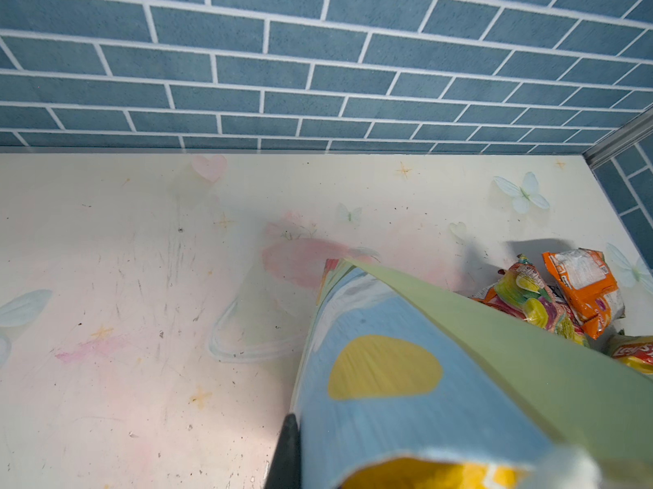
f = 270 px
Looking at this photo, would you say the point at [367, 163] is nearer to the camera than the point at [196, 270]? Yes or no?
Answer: no
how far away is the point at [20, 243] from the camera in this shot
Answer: roughly 30.4 cm
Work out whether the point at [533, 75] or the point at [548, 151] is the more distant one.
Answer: the point at [548, 151]
